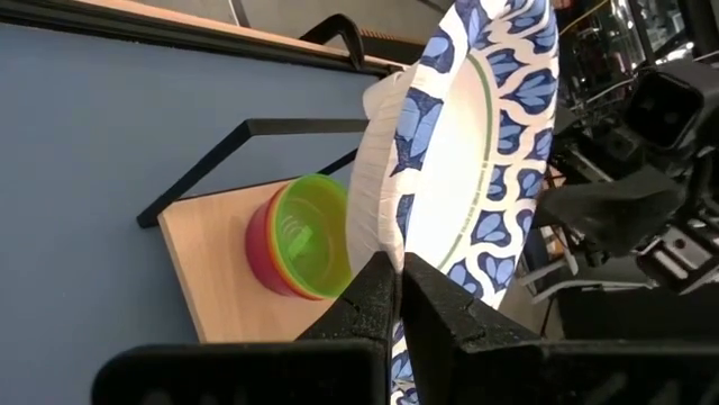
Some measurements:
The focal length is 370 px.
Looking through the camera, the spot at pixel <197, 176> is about 252mm away.
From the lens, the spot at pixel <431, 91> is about 103mm away.
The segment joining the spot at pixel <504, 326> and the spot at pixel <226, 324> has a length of 306mm.
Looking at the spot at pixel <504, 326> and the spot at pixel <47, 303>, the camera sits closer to the spot at pixel <504, 326>.
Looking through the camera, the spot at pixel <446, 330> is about 63mm away.
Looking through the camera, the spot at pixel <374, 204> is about 105mm away.
